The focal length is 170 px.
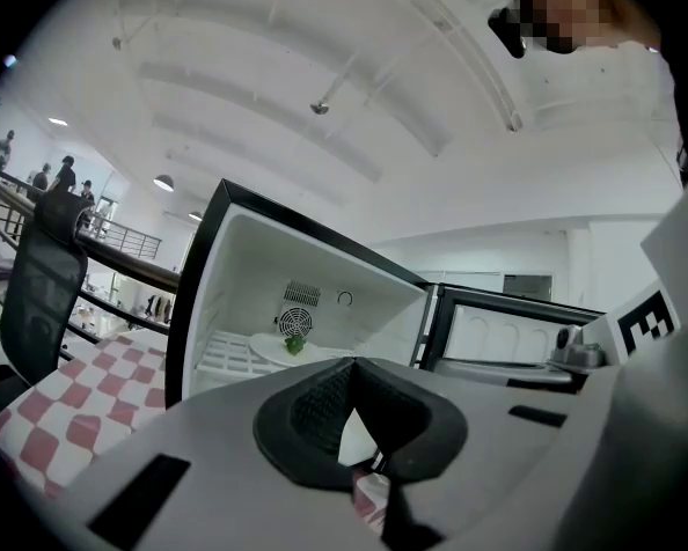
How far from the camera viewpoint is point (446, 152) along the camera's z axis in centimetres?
218.8

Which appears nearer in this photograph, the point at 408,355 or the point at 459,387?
the point at 459,387

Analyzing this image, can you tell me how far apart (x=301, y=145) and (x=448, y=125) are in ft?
8.274

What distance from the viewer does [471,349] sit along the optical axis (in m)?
0.260

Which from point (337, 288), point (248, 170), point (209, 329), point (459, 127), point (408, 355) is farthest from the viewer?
point (248, 170)

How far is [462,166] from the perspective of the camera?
1949 millimetres

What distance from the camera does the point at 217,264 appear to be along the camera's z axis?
0.172 meters

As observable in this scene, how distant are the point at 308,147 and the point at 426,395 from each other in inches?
150.59

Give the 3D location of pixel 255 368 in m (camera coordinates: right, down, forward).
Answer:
(-0.132, 0.137, 0.227)

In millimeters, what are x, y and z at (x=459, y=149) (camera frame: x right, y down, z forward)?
(1706, -1906, 1976)

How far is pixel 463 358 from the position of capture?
0.263 metres

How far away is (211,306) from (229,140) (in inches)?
147.97

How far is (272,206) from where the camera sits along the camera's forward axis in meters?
0.183

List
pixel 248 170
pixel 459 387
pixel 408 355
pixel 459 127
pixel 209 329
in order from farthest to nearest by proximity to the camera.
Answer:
pixel 248 170
pixel 459 127
pixel 408 355
pixel 209 329
pixel 459 387

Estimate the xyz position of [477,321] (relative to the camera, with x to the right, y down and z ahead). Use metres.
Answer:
(0.245, 0.085, 0.266)

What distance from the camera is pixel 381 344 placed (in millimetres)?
393

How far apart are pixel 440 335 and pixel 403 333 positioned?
83 mm

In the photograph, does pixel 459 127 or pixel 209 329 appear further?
pixel 459 127

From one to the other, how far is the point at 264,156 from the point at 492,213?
368.3 cm

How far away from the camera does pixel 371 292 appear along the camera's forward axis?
0.467 meters

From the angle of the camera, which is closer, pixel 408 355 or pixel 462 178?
pixel 408 355

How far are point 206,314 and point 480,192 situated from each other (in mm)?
2682

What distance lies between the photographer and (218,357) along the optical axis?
0.711ft
